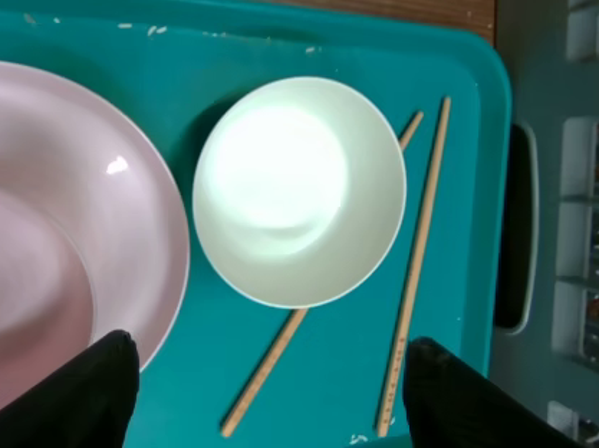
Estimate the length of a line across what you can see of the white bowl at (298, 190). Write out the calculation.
Physical span ≈ 11.9 cm
Edges: (218, 274), (379, 112)
Span in the image = √((379 - 218)² + (274 - 112)²) = 228 px
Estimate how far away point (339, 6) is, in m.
0.29
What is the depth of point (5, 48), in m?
0.23
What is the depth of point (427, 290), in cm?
33.3
